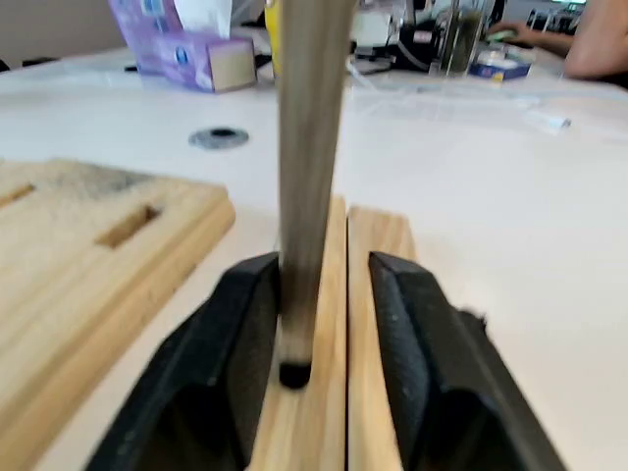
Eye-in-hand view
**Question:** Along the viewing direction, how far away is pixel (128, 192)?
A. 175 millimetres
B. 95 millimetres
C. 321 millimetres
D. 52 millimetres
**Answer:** A

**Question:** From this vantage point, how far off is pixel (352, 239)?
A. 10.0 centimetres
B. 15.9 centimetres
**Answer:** B

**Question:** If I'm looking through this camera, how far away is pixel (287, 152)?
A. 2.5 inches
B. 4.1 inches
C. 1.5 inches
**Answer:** A

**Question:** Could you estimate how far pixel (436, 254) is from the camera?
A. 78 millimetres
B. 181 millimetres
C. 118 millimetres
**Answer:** B

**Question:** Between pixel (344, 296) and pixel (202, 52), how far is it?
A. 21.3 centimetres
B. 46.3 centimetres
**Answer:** B

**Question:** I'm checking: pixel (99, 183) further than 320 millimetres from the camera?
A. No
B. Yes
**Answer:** A

